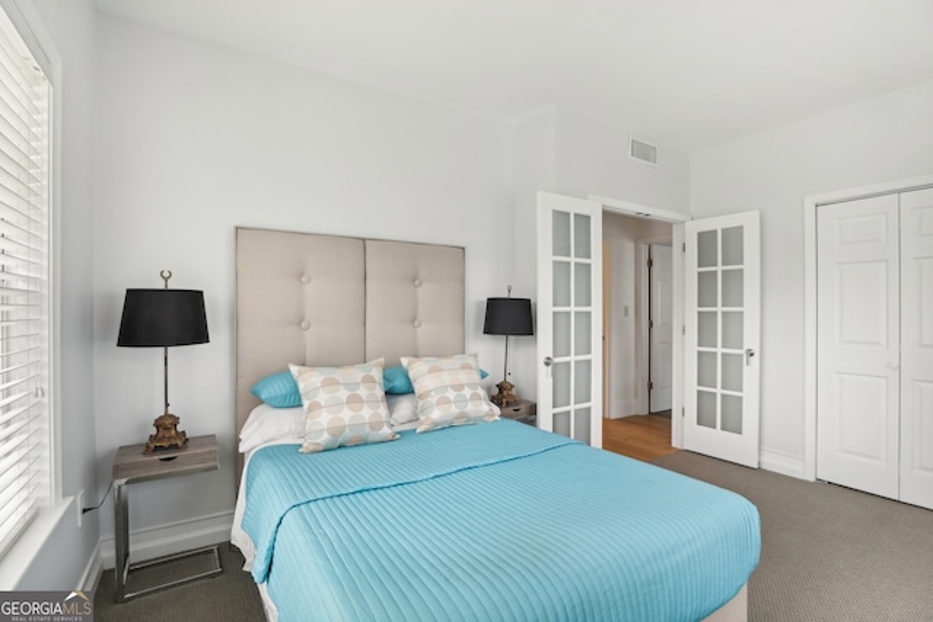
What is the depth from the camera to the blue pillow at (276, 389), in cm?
249.2
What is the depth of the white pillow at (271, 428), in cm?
239.6
